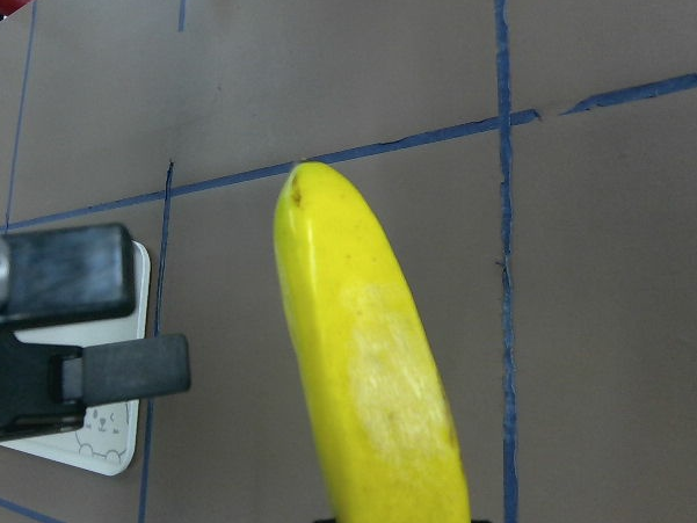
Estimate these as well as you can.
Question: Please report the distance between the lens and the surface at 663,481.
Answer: Somewhere near 31.9 cm.

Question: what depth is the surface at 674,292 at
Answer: It's roughly 33.0 cm from the lens.

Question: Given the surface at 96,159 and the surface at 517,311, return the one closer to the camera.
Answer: It's the surface at 517,311.

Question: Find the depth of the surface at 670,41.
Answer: The camera is 35.1 cm from the surface at 670,41.

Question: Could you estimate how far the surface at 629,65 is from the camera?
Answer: 36.4 cm.

